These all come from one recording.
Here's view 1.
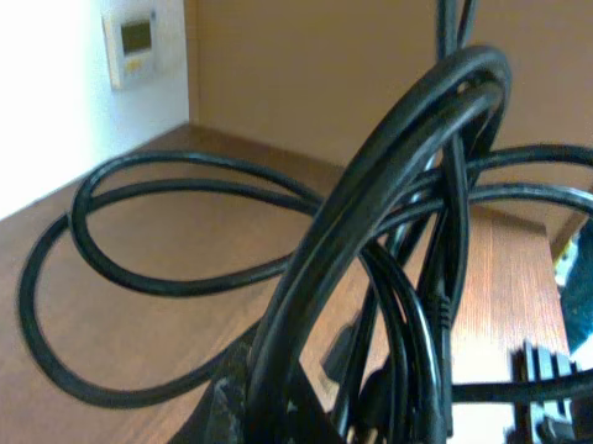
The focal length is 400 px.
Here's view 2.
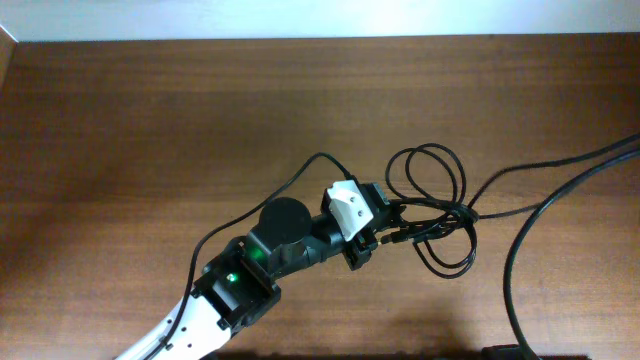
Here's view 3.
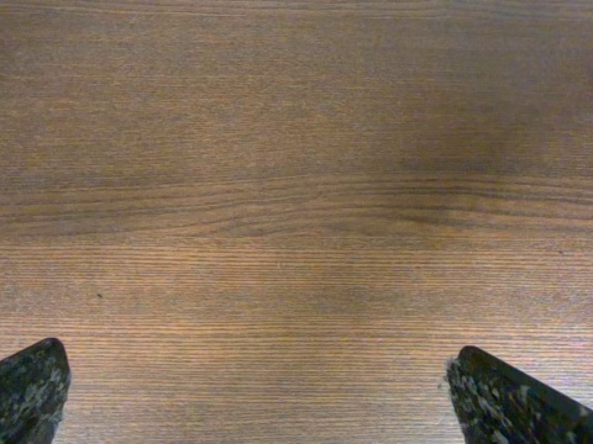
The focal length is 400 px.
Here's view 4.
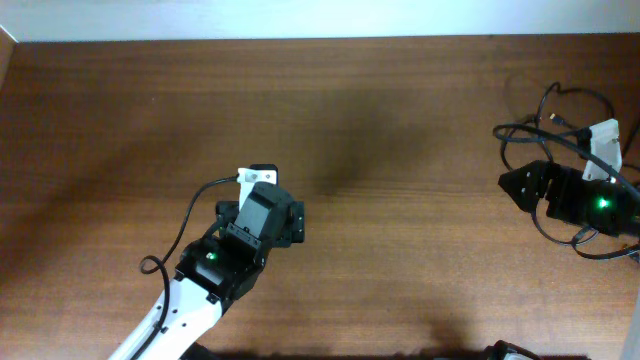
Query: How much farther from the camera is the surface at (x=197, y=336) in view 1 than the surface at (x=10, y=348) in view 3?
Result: 24 centimeters
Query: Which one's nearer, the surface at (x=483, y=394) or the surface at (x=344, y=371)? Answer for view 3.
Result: the surface at (x=483, y=394)
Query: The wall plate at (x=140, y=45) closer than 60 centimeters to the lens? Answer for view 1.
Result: no
